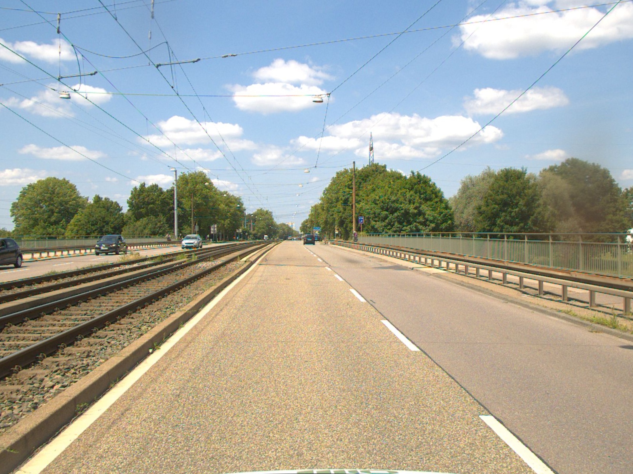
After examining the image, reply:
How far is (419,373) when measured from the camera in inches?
279

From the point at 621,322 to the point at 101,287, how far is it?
1238cm

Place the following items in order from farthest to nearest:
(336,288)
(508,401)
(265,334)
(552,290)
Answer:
(336,288) → (552,290) → (265,334) → (508,401)

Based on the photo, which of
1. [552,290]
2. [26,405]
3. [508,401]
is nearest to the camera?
[26,405]

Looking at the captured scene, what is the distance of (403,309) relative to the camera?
516 inches

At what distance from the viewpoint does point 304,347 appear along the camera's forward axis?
27.9 feet

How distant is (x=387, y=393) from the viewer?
6206 mm

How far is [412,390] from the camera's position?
638cm

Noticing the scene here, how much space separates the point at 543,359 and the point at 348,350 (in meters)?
2.47

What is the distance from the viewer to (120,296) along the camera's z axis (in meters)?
15.1

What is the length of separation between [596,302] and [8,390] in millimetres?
11370

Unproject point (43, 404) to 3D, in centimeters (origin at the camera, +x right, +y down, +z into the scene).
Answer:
(-222, 130, 519)

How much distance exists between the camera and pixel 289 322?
36.4 ft

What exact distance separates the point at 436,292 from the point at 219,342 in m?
9.37

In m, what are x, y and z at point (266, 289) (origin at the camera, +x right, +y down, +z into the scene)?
(-1.34, 1.34, 17.09)

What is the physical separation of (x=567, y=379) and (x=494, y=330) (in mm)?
3694

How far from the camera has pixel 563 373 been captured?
7.20 m

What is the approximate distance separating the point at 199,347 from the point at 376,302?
6.39 metres

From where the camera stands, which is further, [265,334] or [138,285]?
[138,285]

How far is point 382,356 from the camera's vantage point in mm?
8068

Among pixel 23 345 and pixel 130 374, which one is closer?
pixel 130 374

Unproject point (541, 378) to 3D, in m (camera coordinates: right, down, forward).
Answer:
(2.44, 1.47, 6.96)
